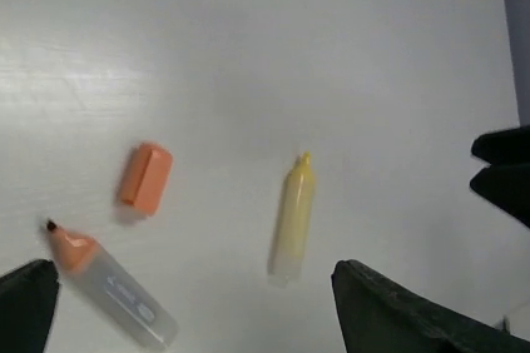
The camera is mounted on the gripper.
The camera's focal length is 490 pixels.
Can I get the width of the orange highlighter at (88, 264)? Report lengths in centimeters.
2.5 centimeters.
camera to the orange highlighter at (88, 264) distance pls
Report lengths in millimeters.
272 millimeters.
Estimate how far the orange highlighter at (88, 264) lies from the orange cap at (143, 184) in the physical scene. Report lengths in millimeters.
57 millimeters.
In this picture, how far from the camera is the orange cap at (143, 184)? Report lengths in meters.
0.291 meters.
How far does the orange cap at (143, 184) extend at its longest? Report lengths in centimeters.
4.1 centimeters.
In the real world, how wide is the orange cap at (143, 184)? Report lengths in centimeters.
2.5 centimeters.
